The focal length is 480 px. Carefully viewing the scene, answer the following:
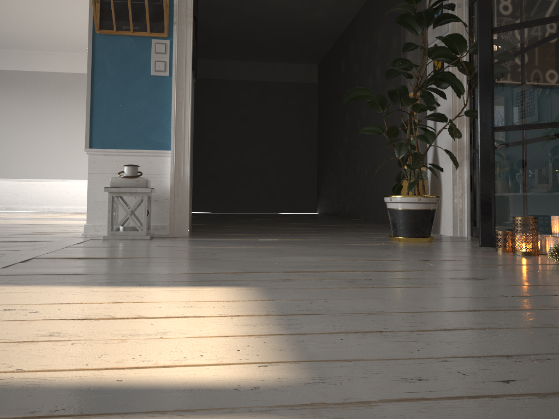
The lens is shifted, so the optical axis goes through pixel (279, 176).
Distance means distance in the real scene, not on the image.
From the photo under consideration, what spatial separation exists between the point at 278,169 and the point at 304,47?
7.90ft

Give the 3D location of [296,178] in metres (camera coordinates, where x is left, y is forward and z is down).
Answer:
(-0.34, 9.60, 0.03)

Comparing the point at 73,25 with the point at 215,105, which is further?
the point at 215,105

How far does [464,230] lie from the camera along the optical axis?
11.9 ft

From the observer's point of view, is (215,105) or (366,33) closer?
(366,33)

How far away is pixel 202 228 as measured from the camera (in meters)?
4.18

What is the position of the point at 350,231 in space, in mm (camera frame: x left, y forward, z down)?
(-608, 4124, 466)

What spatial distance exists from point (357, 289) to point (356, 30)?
247 inches

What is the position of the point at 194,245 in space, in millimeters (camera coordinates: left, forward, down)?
(472, 2666, 380)

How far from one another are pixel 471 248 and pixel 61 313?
2.21 m

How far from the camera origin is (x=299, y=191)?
960cm

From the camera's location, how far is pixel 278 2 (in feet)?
22.0

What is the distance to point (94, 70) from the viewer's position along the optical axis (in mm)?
3360

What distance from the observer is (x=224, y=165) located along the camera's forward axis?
30.9 feet

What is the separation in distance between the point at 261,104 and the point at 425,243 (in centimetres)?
698

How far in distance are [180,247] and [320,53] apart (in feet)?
23.2

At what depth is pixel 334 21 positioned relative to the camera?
739cm

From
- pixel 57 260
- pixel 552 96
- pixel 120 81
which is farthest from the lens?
pixel 120 81

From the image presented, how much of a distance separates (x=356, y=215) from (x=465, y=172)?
11.0 feet

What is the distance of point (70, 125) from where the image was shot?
909 centimetres

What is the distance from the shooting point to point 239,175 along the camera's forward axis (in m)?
9.46

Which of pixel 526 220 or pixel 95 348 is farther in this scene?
pixel 526 220

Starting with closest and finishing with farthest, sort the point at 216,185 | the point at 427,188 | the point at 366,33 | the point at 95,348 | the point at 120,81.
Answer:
the point at 95,348, the point at 120,81, the point at 427,188, the point at 366,33, the point at 216,185
